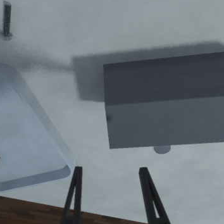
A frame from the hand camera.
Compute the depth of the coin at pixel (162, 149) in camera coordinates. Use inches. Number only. 10.0
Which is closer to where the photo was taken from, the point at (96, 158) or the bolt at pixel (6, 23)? bolt at pixel (6, 23)
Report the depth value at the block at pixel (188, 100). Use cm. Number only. 14.0
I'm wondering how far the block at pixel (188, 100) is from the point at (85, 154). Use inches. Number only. 6.1
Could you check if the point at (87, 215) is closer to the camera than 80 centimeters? no
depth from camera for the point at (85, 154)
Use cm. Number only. 25.9
